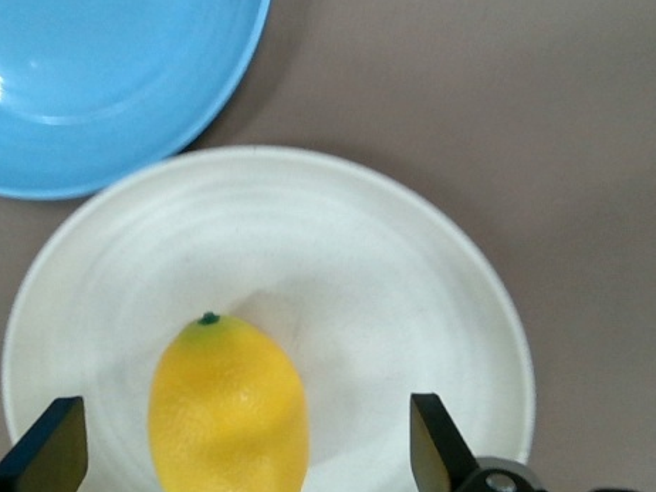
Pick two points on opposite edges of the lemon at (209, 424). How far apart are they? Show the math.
True span: about 6.1 cm
Opposite edges: (146, 424), (308, 424)
Apparent span = 308 - 146 = 162 px
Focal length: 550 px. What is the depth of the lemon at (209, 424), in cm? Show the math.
Distance = focal length * true span / apparent span = 550 * 6.1 / 162 = 20.7 cm
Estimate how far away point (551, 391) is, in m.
0.246
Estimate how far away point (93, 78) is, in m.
0.232
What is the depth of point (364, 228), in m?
0.220
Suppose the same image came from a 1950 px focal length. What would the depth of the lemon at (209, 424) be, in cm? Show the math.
Distance = focal length * true span / apparent span = 1950 * 6.1 / 162 = 73.4 cm
